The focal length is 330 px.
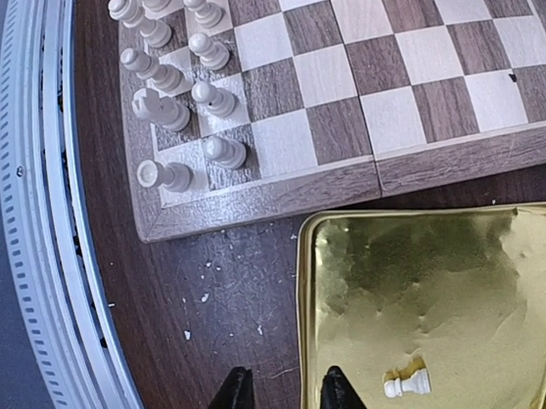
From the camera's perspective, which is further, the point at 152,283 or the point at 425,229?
the point at 152,283

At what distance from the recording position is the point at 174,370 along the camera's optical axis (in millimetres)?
215

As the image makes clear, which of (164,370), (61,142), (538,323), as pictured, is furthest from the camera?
(61,142)

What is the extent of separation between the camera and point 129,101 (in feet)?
0.634

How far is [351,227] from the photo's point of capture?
18.2 cm

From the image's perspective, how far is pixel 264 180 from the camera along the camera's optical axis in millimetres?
170

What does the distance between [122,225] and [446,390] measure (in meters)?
0.247

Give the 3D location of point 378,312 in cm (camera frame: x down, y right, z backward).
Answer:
(6.3, 6.1, -17.9)

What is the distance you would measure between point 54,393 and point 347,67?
0.383 m

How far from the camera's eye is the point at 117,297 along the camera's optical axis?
227 millimetres

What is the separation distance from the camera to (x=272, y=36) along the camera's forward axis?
16.9cm

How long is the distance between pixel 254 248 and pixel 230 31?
13.0cm

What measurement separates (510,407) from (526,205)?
0.449 ft

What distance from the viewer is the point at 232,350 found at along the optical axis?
0.203 meters

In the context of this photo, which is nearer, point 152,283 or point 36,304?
point 152,283

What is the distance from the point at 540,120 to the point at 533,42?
0.151ft

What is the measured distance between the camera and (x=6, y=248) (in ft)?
0.857

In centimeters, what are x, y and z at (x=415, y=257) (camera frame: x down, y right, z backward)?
(3.0, 8.0, -17.4)

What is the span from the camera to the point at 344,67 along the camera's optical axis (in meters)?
0.159

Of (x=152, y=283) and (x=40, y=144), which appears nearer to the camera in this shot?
(x=152, y=283)

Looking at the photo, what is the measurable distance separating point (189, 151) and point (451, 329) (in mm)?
185

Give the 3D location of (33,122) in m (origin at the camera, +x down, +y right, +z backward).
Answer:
(-0.076, -0.226, -0.251)

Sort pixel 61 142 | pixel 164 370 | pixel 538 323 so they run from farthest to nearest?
1. pixel 61 142
2. pixel 164 370
3. pixel 538 323
